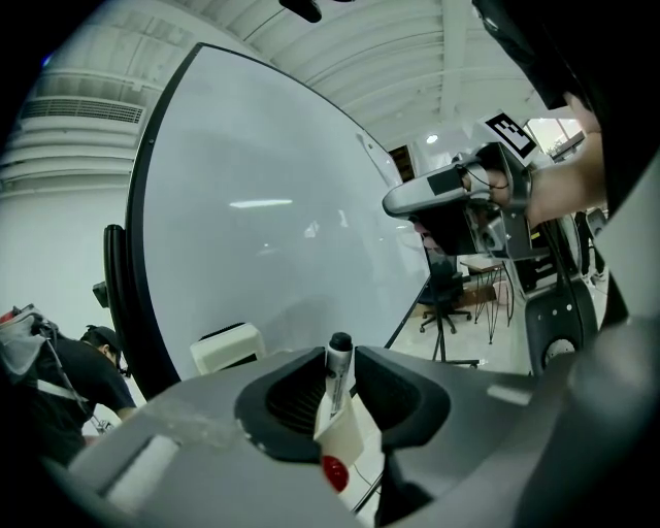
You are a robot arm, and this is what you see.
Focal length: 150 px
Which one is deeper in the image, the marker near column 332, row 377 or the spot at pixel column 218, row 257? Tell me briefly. The spot at pixel column 218, row 257 is the farther one.
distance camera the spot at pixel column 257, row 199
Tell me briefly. The spot at pixel column 257, row 199 sits about 7.4 inches away.
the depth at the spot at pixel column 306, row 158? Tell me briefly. Its depth is about 10.9 inches.
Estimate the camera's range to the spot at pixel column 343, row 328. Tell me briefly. Close to 10.2 inches.
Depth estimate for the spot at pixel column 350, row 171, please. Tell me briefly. The spot at pixel column 350, row 171 sits about 15.5 inches away.
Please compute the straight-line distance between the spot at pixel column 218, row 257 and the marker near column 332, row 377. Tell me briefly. Just about 6.2 inches.
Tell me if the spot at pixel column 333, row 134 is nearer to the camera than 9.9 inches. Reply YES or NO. NO
